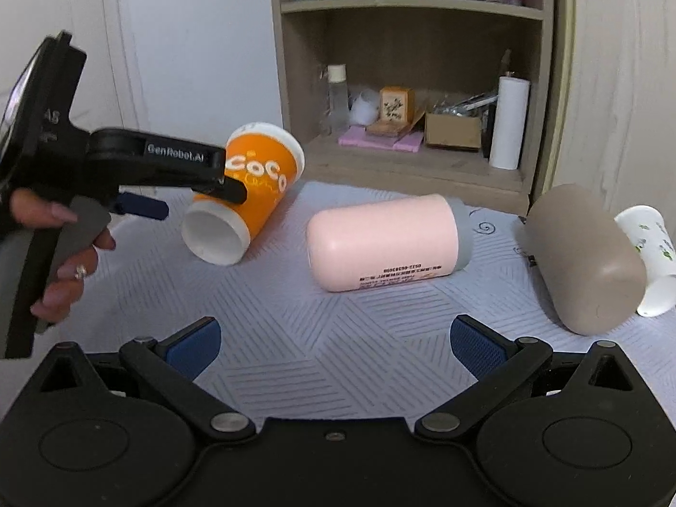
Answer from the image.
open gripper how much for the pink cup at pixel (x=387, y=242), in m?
0.060
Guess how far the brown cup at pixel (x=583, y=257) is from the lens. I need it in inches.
7.7
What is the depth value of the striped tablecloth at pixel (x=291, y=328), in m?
0.240
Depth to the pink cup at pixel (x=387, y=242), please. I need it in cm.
24.2
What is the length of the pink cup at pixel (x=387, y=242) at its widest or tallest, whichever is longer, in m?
0.120
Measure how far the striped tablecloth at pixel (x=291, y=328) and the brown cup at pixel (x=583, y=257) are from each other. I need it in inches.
8.1
